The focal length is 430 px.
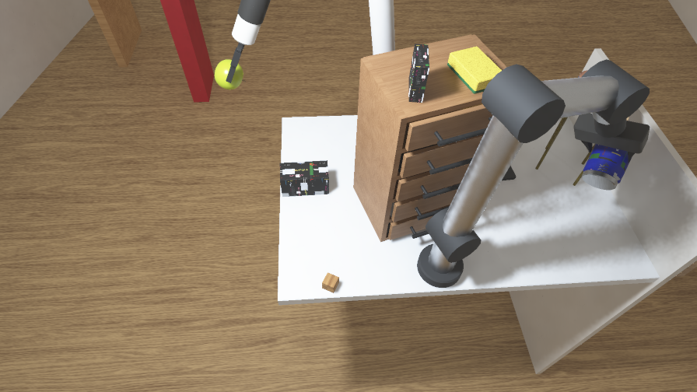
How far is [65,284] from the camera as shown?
2031 mm

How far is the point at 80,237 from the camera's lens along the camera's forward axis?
7.176ft

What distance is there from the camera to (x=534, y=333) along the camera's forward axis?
6.042 feet

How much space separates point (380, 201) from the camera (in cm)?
108.9

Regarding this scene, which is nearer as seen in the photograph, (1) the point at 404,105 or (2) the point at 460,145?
(1) the point at 404,105

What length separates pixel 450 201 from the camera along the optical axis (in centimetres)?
112.6

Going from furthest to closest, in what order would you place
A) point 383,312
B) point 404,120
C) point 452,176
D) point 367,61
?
point 383,312
point 452,176
point 367,61
point 404,120

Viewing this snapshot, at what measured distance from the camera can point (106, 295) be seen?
6.573 ft

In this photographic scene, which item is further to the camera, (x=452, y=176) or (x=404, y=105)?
(x=452, y=176)

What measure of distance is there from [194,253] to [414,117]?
1654 mm

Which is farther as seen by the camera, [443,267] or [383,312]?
[383,312]

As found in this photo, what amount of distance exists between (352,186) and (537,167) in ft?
1.950

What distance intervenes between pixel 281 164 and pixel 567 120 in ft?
3.331

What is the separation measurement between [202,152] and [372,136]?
1.821 m

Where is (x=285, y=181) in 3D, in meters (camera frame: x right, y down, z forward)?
(-0.179, -0.041, 1.212)

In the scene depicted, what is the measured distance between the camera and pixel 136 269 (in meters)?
2.087

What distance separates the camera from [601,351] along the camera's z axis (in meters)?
1.906

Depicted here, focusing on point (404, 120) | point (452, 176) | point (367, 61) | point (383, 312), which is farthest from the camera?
point (383, 312)

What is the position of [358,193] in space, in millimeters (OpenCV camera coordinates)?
(29, -8, 1262)

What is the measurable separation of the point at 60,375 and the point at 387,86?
184.3 centimetres

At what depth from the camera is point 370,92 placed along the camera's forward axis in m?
0.937

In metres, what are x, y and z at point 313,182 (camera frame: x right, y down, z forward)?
(-0.099, -0.039, 1.228)

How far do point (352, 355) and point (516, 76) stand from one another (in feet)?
4.910
